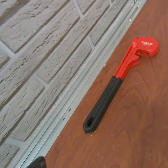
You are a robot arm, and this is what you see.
**what depth is the red wrench at column 132, row 59 at
Report lengths in inches.**
About 11.4 inches

**From where this photo was taken, how far away is the surface at column 116, row 155? Report lengths in inches.**
About 9.1 inches

**Give me the depth of the surface at column 104, row 98. Report lengths in inches.**
About 10.8 inches

**Length of the straight line joining the surface at column 116, row 155 and the surface at column 81, row 45? Report lengths in inches.**
About 10.0 inches

**Which one is farther, camera-wise: the surface at column 143, row 47 or the surface at column 81, row 45?**
The surface at column 81, row 45

